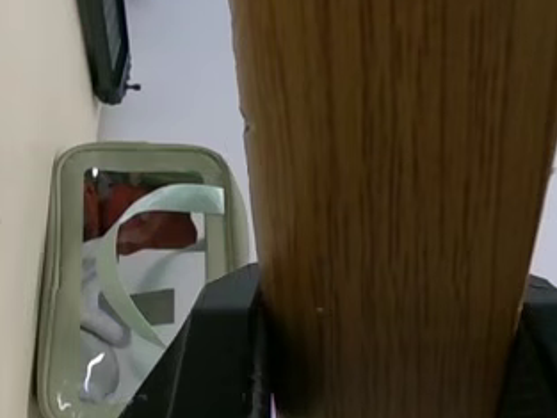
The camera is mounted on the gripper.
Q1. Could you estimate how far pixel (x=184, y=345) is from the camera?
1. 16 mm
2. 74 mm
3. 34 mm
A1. 2

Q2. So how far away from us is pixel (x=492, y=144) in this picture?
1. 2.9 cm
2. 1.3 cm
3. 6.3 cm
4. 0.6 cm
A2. 3

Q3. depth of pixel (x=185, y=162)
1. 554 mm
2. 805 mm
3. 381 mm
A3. 1

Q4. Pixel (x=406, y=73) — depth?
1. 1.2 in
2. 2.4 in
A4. 2

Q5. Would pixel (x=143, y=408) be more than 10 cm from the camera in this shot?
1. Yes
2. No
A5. 2

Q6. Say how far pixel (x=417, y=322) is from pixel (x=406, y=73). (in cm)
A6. 2.7 cm.

